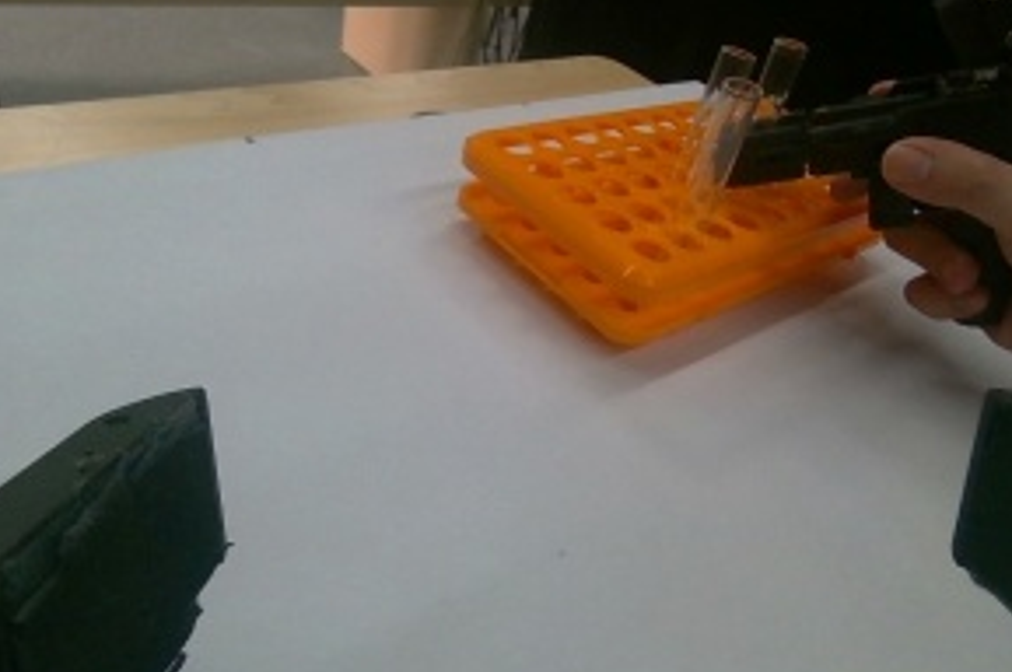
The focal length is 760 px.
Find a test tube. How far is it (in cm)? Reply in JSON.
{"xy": [723, 127], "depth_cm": 28.4}
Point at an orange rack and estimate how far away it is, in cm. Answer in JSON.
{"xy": [572, 197], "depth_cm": 33.8}
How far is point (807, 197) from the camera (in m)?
0.388
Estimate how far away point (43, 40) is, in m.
1.899
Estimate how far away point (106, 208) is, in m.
0.332
